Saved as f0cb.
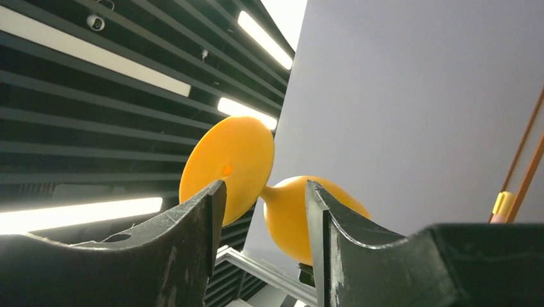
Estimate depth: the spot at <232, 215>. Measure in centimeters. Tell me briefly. It's about 16 centimeters away.
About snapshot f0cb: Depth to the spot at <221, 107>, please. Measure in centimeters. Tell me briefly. I'd estimate 251 centimeters.
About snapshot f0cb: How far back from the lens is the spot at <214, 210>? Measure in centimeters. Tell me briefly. Somewhere near 13 centimeters.
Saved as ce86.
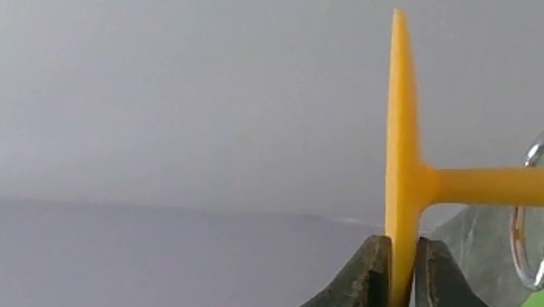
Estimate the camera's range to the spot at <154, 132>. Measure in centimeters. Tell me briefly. 77 centimeters.
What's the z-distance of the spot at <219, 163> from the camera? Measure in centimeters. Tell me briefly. The spot at <219, 163> sits about 84 centimeters away.
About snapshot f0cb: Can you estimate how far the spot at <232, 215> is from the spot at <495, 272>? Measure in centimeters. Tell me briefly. Best guess: 14 centimeters.
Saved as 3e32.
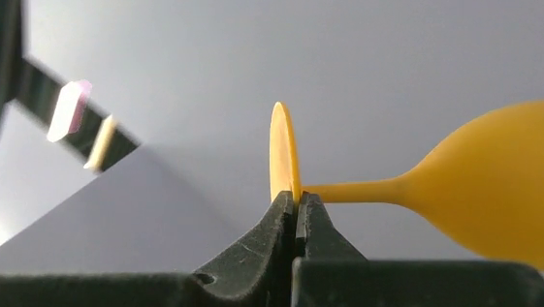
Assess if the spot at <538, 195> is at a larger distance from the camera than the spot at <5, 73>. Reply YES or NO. NO
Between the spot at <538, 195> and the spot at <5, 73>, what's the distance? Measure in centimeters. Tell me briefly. Close to 277 centimeters.
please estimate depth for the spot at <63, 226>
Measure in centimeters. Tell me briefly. It's roughly 83 centimeters from the lens.
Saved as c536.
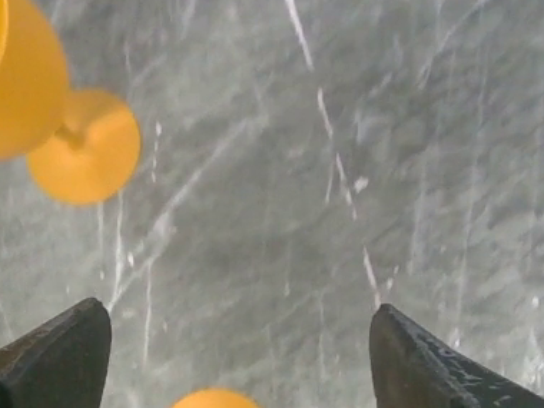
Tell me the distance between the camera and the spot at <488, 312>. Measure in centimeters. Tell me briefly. 35 centimeters or so.
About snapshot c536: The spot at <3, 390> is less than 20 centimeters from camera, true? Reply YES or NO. YES
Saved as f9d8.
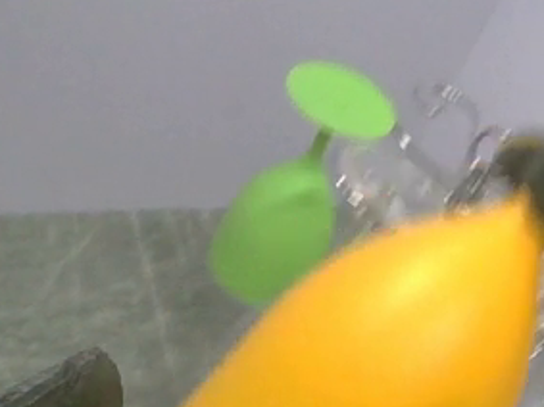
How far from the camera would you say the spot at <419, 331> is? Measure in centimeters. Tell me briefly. The depth is 21 centimeters.
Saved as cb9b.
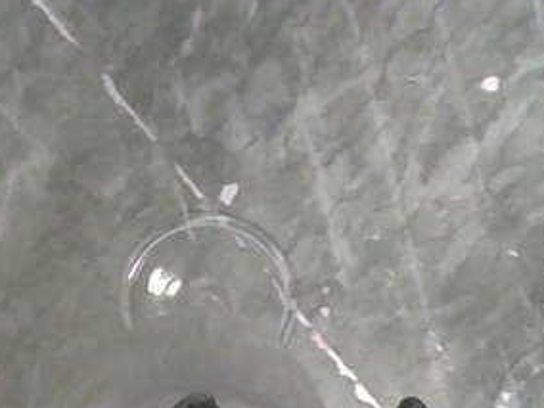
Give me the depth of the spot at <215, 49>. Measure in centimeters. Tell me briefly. The depth is 32 centimeters.
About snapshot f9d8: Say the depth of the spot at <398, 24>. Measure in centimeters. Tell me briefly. It's about 95 centimeters away.
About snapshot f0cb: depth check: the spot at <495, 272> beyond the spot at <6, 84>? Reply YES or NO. NO
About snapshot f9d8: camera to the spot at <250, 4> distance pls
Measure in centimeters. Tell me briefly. It's 83 centimeters away.
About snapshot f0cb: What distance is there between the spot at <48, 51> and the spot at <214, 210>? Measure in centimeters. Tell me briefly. It comes to 166 centimeters.
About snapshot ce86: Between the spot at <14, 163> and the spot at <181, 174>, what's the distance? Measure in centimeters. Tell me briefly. 18 centimeters
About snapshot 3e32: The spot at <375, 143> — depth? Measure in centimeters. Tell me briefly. About 63 centimeters from the camera.
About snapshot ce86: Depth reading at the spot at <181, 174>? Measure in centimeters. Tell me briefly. 88 centimeters, roughly.
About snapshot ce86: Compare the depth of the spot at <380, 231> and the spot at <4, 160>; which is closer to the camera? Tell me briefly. The spot at <4, 160>.
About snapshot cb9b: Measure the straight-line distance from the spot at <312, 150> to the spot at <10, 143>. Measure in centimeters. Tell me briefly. Estimated: 11 centimeters.
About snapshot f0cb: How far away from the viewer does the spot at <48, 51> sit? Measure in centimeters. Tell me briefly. About 130 centimeters from the camera.
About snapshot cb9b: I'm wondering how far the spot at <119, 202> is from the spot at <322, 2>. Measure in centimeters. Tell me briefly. Roughly 11 centimeters in a straight line.
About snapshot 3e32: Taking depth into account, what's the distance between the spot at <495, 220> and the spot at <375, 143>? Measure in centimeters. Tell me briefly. Looks like 48 centimeters.
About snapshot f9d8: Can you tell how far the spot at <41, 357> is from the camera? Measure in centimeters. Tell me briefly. 72 centimeters from the camera.
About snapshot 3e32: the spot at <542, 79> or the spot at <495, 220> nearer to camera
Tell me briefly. The spot at <495, 220> is closest.
